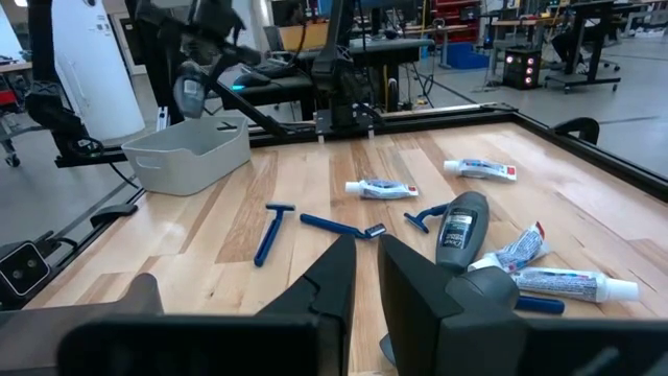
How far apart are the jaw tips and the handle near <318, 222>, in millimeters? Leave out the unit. 323
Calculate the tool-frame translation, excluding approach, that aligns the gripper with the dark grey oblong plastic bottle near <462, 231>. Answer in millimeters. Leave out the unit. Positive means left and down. [-114, 98]
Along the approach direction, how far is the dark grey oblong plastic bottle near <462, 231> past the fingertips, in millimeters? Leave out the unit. 199
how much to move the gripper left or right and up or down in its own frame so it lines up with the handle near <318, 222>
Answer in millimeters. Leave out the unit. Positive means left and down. [31, 135]
